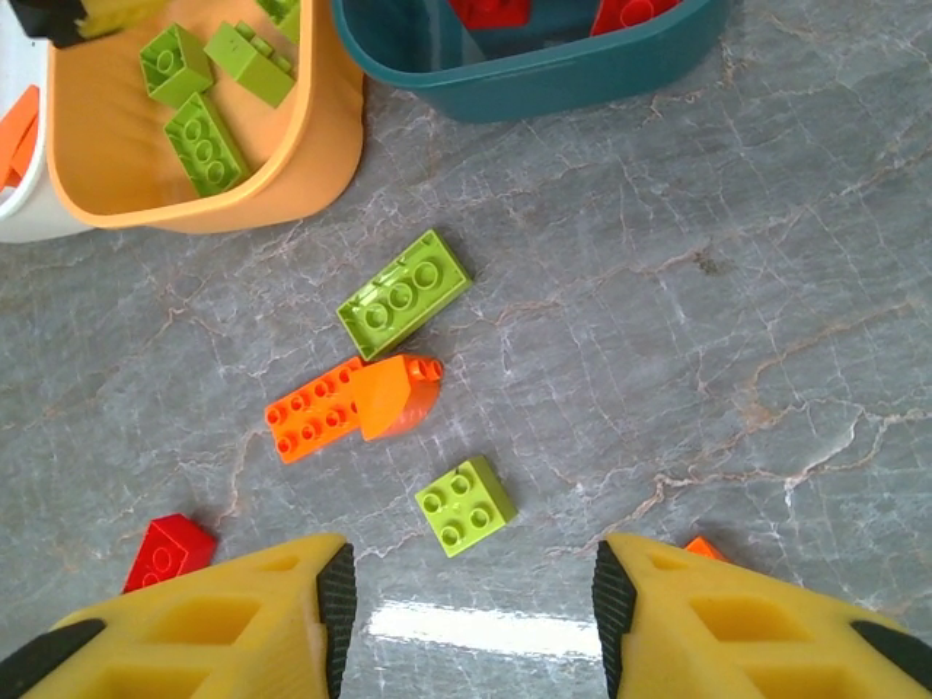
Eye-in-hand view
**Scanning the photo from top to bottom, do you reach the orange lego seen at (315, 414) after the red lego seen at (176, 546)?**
no

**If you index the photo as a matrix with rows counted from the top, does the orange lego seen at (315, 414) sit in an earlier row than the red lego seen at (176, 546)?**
yes

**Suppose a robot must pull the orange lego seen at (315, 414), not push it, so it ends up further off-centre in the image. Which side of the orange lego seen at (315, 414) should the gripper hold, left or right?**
left

